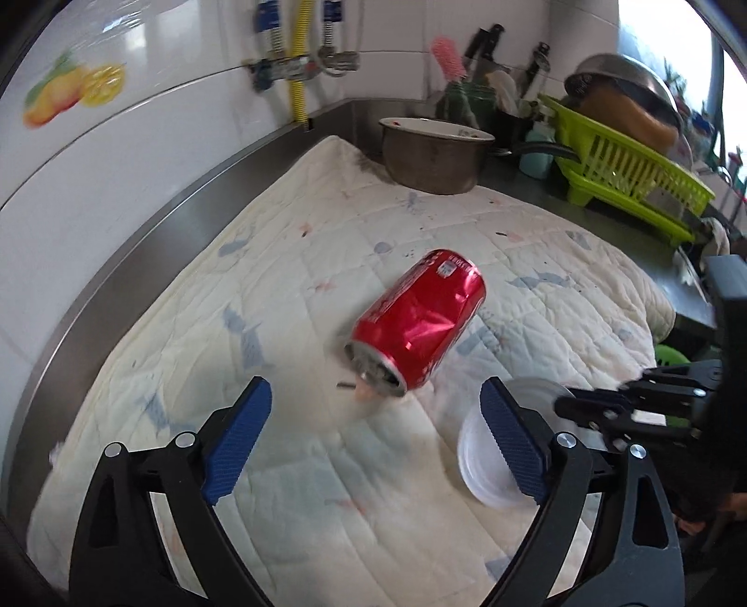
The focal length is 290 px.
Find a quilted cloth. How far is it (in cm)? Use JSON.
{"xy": [290, 290], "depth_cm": 28.2}
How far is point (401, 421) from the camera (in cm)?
19.5
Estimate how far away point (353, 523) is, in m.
0.146
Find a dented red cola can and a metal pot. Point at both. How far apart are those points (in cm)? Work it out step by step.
Dented red cola can: at (415, 321), depth ≈ 18.1 cm
Metal pot: at (433, 154), depth ≈ 36.2 cm
Difference across the image ≈ 22.6 cm
Depth difference = 36.2 − 18.1 = 18.1 cm
Distance = √(difference across the image² + depth difference²) = √(22.6² + 18.1²) = 29.0 cm
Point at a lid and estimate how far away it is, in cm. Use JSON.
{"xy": [481, 462], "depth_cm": 15.7}
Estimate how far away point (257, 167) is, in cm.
29.4
